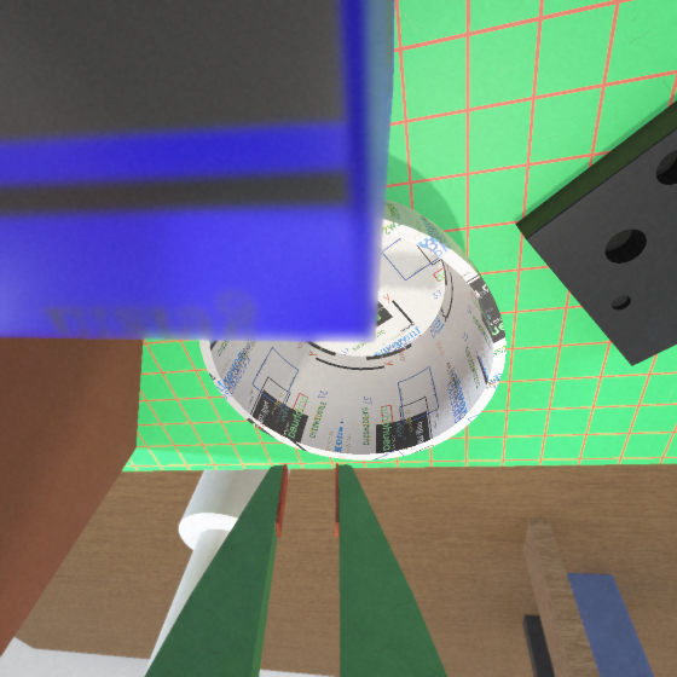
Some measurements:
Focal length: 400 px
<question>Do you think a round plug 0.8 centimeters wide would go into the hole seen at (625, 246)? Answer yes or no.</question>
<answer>Yes.</answer>
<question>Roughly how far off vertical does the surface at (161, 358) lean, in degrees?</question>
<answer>90</answer>
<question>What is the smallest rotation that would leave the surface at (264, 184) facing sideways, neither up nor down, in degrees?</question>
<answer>90</answer>
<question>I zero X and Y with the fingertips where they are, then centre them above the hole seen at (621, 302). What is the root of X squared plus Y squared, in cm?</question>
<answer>13.7</answer>
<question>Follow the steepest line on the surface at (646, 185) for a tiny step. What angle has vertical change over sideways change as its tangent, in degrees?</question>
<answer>0</answer>
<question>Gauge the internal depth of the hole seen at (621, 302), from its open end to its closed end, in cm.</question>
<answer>0.3</answer>
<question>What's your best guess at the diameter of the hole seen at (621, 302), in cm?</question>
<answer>0.8</answer>
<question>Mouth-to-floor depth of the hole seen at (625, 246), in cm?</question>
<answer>1.4</answer>
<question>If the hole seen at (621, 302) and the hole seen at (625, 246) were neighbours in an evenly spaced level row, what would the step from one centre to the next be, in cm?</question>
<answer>2.9</answer>
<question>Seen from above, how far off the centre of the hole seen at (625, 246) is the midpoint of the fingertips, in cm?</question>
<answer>13.5</answer>
